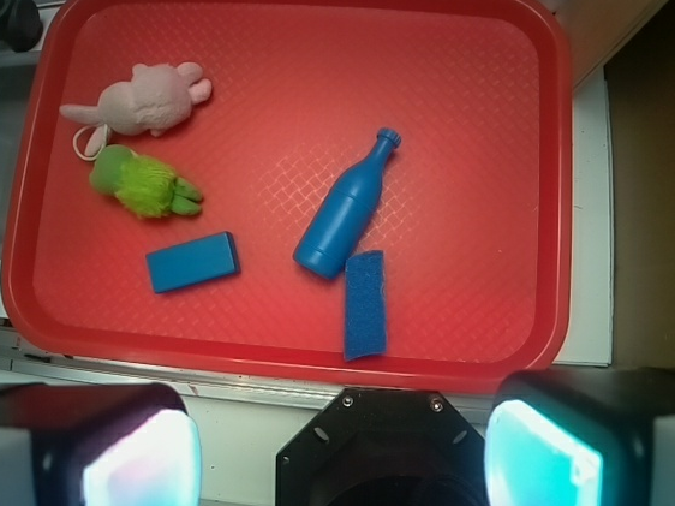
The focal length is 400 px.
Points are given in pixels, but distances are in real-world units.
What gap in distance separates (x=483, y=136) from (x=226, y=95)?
182 mm

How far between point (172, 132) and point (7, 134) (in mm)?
144

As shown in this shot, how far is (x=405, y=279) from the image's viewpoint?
263mm

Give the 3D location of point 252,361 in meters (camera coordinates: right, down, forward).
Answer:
(-0.052, 0.067, 0.242)

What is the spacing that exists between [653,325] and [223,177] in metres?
0.29

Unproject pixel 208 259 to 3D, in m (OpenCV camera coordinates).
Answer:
(-0.083, 0.004, 0.253)

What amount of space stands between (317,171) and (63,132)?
0.19m

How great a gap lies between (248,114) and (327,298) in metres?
0.14

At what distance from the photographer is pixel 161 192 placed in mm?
245

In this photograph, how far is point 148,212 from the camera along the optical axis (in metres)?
0.25

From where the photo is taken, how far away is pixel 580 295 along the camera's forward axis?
26.6 cm

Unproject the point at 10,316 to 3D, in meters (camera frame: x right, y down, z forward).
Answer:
(-0.223, 0.043, 0.249)

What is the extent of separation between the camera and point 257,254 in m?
0.26

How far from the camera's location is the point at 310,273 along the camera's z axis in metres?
0.26

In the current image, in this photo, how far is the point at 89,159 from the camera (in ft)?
0.86

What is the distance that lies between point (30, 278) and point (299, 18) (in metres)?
0.27

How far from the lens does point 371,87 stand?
27.9 centimetres

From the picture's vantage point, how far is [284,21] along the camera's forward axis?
284mm
